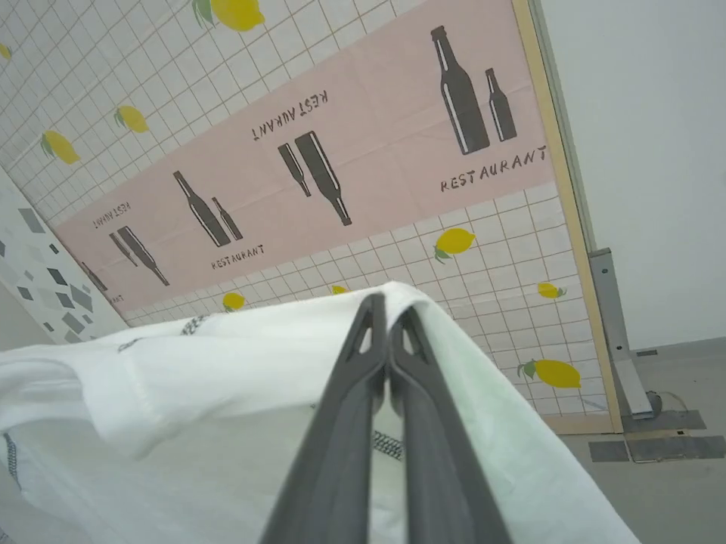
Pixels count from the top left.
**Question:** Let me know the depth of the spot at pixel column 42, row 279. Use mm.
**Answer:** Measured from the camera, the spot at pixel column 42, row 279 is 1231 millimeters away.

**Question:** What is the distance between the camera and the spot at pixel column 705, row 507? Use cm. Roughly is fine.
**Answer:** The camera sees the spot at pixel column 705, row 507 at a depth of 61 centimeters.

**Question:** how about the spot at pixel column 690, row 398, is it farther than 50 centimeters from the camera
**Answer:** yep

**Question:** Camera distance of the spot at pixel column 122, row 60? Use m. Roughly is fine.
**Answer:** The spot at pixel column 122, row 60 has a depth from the camera of 0.72 meters.

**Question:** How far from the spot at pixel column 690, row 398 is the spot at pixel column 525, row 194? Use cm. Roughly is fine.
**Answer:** The spot at pixel column 690, row 398 lies at a distance from the spot at pixel column 525, row 194 of about 63 centimeters.

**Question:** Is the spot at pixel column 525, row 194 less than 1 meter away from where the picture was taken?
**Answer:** yep

